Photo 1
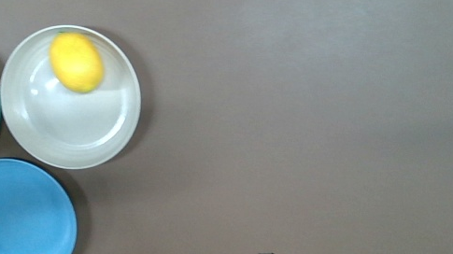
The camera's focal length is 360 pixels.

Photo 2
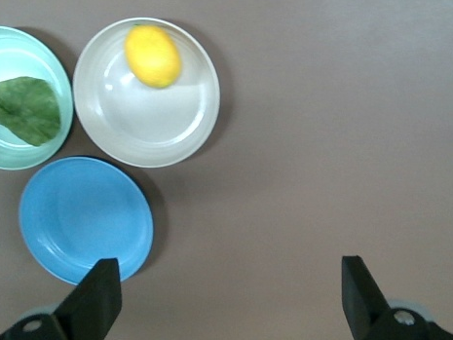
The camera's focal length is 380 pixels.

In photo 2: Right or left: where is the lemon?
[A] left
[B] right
[A]
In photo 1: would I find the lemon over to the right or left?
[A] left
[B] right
[A]
